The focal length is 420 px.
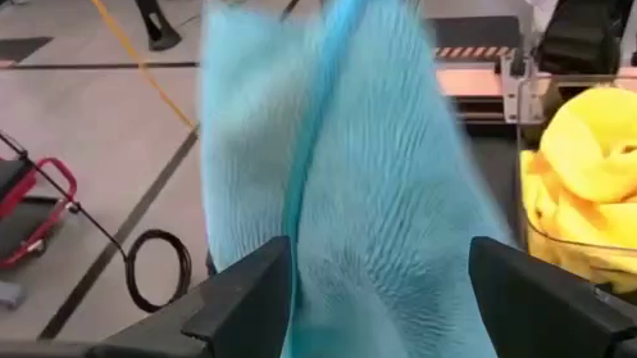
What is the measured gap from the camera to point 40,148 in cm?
254.5

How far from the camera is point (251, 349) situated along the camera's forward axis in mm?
73

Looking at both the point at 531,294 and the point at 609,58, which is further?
the point at 609,58

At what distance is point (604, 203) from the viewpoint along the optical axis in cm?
35.3

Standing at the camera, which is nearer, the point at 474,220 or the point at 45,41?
the point at 474,220

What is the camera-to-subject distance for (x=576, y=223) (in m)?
0.353

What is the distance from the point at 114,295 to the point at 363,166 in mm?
1730

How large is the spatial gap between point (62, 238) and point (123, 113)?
1005mm

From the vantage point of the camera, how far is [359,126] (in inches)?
4.88

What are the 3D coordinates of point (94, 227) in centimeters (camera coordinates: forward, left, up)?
(192.0, 100.2, -22.0)

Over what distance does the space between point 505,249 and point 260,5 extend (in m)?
3.782

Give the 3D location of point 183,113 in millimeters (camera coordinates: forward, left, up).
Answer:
(2524, 790, 385)

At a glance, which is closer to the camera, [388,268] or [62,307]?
[388,268]

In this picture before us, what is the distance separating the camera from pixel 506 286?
0.277 feet

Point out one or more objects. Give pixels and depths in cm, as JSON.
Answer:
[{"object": "hanging turquoise towel", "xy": [356, 199], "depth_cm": 12.7}, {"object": "yellow towels", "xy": [632, 199], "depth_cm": 34.1}]

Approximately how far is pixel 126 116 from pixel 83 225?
922 millimetres

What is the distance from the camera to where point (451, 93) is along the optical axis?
646 millimetres

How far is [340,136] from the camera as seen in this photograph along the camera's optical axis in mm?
126
